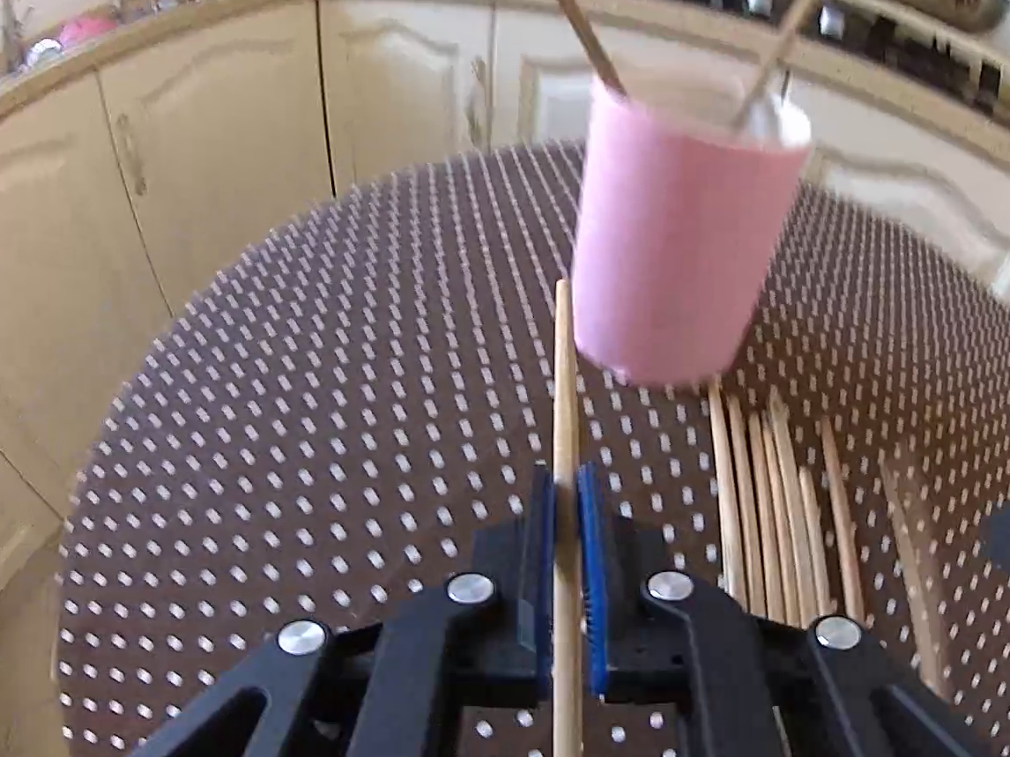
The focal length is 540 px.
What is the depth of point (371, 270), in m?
0.26
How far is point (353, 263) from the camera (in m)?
0.26
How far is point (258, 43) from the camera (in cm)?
71.6
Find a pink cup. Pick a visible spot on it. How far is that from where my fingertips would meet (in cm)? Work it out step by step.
Where the fingertips would meet: at (559, 485), depth ≈ 13.1 cm
Pink cup: at (685, 205), depth ≈ 16.7 cm
Forward = object depth - fingertip depth = 16.7 - 13.1 = 3.6 cm
Right of the fingertips ≈ 4.0 cm
Down from the fingertips ≈ -7.9 cm
Total distance = √(forward² + right² + down²) = √(3.6² + 4.0² + (-7.9)²) = 9.6 cm
